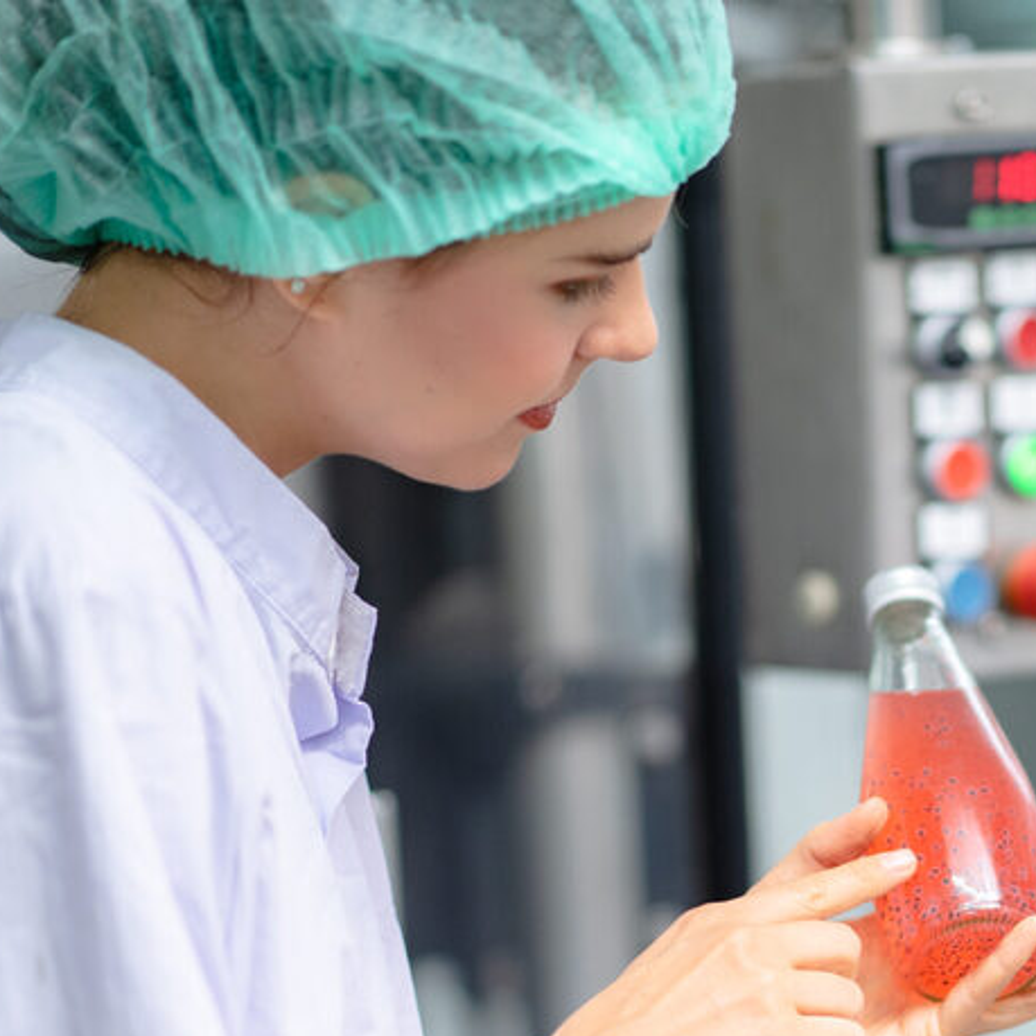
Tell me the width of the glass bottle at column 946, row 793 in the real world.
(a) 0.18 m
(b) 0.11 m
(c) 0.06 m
c
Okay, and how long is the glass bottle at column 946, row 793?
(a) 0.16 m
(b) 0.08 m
a
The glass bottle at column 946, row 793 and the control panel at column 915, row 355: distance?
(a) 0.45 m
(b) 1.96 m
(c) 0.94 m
a
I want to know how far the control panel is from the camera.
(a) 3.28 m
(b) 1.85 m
b
